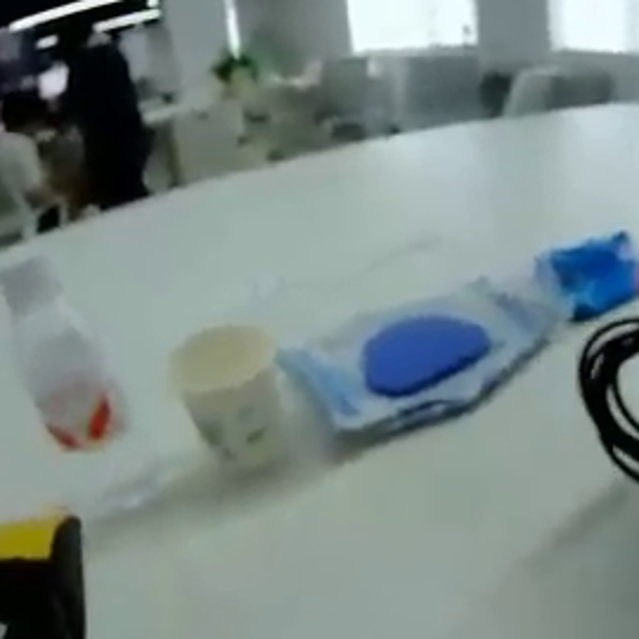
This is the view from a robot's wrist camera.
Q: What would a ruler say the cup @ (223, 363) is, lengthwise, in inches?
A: About 3.5 inches, I think.
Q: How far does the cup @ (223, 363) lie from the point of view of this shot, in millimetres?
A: Close to 305 millimetres.
